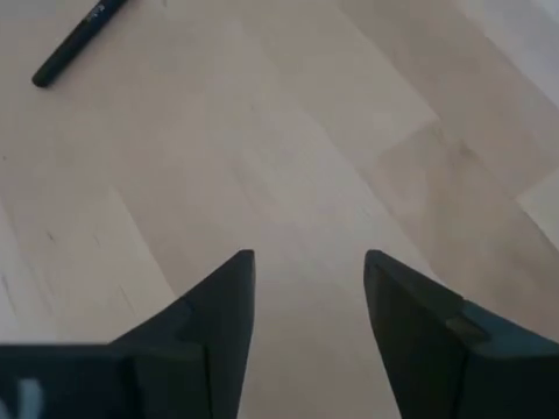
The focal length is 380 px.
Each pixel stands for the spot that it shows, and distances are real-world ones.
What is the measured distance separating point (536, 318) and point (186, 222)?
15.5cm

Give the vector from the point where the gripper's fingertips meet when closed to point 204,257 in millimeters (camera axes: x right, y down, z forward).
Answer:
(-44, 3, 58)

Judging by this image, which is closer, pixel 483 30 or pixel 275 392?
pixel 275 392

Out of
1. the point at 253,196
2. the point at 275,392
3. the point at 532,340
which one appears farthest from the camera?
the point at 253,196

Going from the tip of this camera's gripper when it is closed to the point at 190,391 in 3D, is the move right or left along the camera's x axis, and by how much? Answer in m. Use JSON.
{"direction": "left", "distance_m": 0.022}

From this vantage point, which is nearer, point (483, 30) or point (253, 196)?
point (253, 196)

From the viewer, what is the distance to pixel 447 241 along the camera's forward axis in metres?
0.167

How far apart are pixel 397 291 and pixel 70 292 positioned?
143 mm

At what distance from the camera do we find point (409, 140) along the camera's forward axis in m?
0.182

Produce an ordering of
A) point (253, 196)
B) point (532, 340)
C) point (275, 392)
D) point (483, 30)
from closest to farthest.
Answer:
point (532, 340), point (275, 392), point (253, 196), point (483, 30)

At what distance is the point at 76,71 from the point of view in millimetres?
198

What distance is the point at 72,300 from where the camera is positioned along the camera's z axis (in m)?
0.162

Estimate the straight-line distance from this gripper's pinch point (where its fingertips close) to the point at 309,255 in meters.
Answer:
0.057

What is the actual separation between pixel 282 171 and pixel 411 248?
0.068 m

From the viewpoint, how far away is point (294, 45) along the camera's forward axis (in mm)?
200

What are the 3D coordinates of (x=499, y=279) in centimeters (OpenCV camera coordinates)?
(9.4, 3.0, 16.1)

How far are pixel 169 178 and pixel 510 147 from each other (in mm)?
163

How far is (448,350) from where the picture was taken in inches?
2.59

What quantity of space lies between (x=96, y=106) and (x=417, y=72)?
0.165m

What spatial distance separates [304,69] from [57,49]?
12.8 centimetres

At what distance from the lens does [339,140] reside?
0.599 ft

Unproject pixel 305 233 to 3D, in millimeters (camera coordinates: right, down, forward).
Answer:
(12, 11, 169)

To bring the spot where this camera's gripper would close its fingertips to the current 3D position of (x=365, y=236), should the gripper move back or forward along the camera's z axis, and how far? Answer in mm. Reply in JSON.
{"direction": "forward", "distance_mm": 59}

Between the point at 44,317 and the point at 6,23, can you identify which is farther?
the point at 6,23

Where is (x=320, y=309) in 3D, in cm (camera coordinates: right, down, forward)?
(1.7, 4.2, 15.9)

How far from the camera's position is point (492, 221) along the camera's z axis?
16.9 cm

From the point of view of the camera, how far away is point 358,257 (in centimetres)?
16.5
